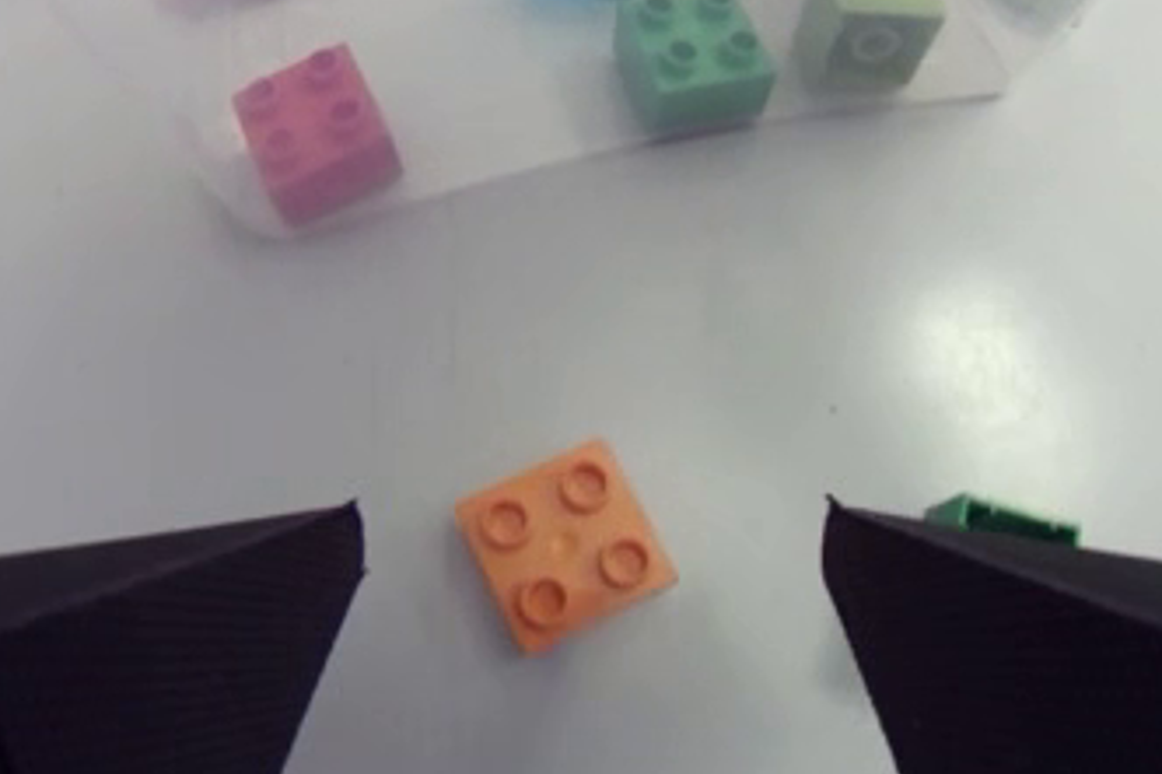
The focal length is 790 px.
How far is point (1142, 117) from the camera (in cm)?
21.8
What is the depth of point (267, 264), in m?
0.18
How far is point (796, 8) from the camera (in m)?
0.15
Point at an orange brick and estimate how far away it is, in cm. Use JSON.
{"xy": [565, 544], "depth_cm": 14.1}
